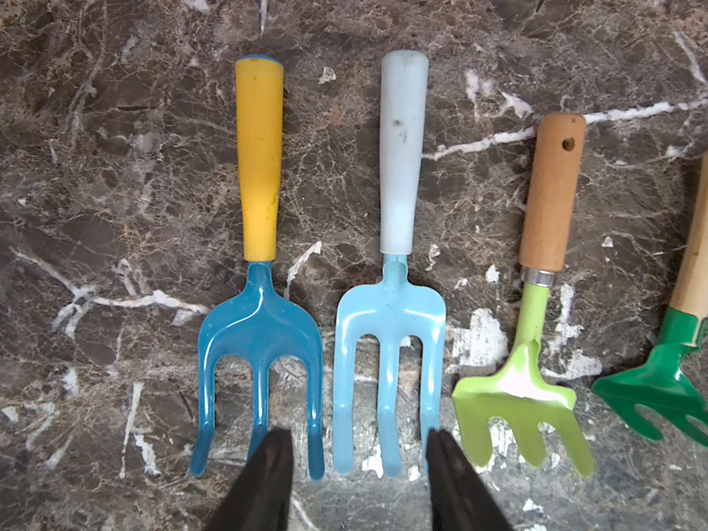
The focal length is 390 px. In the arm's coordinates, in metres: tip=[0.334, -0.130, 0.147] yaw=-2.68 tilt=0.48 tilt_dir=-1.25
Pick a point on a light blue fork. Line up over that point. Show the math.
Light blue fork: pixel (388, 310)
Where the gripper would land: (343, 327)
Offset right in the picture: about 0.025 m
Offset up in the picture: about 0.009 m
Picture right, in the arm's axes = (cos(yaw), sin(yaw)) = (cos(-2.68), sin(-2.68)) = (-0.895, -0.445)
Picture up, in the arm's axes = (-sin(yaw), cos(yaw)) = (0.445, -0.895)
Move = offset right * picture right + offset up * picture up = 0.025 * (-0.895, -0.445) + 0.009 * (0.445, -0.895) = (-0.018, -0.019) m
Goal = tip + move = (0.334, -0.130) + (-0.018, -0.019) = (0.316, -0.149) m
Distance to move = sqrt((-0.018)^2 + (-0.019)^2) = 0.026 m
Already lined up (within 0.02 m)? 0.026 >= 0.02, so no
